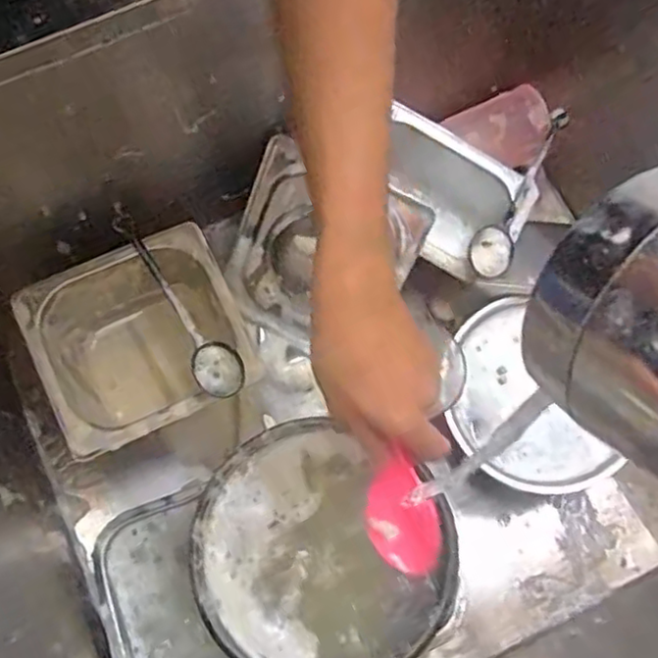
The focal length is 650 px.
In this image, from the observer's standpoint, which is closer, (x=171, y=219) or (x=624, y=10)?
(x=624, y=10)

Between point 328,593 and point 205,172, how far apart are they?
17.70 inches

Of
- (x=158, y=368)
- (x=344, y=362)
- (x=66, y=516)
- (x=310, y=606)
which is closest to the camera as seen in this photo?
(x=344, y=362)

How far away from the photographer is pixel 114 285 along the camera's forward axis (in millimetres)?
610

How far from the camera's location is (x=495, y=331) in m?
0.605

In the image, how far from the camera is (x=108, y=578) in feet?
1.860

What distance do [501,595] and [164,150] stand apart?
1.849 feet

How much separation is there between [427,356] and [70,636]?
37.8 centimetres

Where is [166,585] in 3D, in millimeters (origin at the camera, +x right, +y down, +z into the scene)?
(-147, 232, 573)

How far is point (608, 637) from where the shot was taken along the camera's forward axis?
56.9 centimetres

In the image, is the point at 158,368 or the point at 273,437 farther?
the point at 158,368

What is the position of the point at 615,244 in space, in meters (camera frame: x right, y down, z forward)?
(0.045, -0.013, 0.103)

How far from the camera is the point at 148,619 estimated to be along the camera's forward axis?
563 mm

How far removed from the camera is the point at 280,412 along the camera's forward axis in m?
0.649

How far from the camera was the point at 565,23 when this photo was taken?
605 millimetres

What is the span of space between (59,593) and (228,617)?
0.493 ft

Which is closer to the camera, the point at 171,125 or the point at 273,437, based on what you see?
the point at 273,437

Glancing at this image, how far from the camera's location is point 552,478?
56.5cm

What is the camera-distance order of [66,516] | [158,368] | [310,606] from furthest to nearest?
[158,368], [66,516], [310,606]

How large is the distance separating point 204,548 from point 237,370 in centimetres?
15.4

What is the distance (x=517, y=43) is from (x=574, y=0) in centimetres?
7.5

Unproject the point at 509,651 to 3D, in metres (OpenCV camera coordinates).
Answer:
(0.166, 0.297, 0.591)

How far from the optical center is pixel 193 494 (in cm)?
59.4
